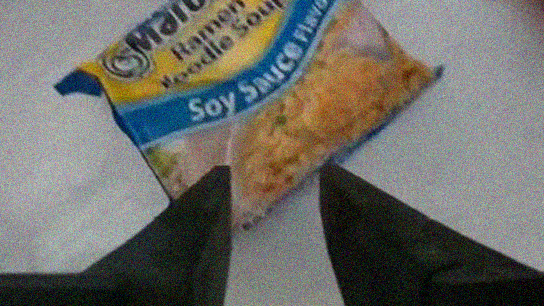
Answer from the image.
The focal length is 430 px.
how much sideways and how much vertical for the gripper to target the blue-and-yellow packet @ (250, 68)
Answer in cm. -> left: 0.4 / up: 1.2
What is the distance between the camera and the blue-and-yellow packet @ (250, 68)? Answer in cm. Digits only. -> 17.6
